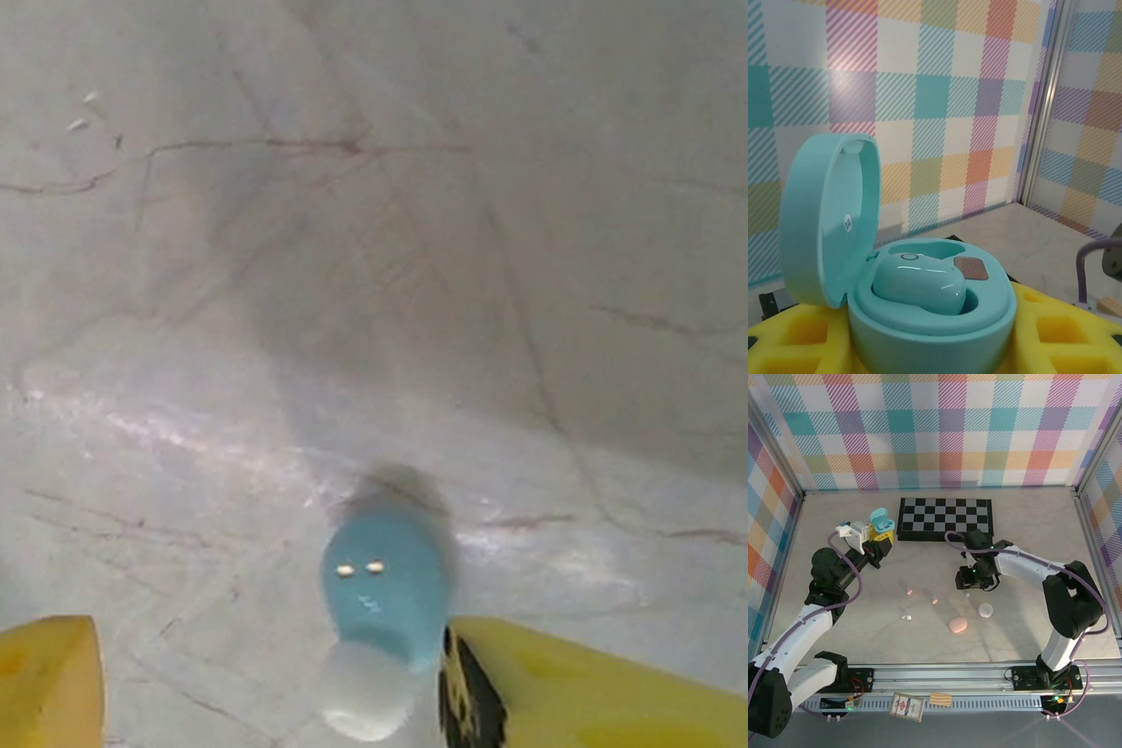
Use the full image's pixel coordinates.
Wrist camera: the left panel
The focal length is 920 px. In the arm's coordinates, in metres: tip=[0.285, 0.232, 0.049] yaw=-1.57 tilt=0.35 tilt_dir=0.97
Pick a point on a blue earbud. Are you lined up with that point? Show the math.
Blue earbud: at (378, 579)
Spot straight below the gripper: (345, 502)
Offset right in the image ≈ 0.006 m
Offset up in the image ≈ -0.008 m
Image right, in the arm's axes = (cos(yaw), sin(yaw)) = (cos(-1.57), sin(-1.57)) = (0.001, -1.000)
Image up, in the arm's axes = (-sin(yaw), cos(yaw)) = (1.000, 0.001)
Move = offset right × image right + offset up × image up = 0.006 × (0.001, -1.000) + (-0.008) × (1.000, 0.001) = (-0.008, -0.006) m
Goal = tip + move = (0.285, 0.232) + (-0.008, -0.006) = (0.277, 0.226) m
Length of the move = √((-0.008)² + (-0.006)²) = 0.010 m
Lined up (within 0.02 m)? 0.010 < 0.02, so yes
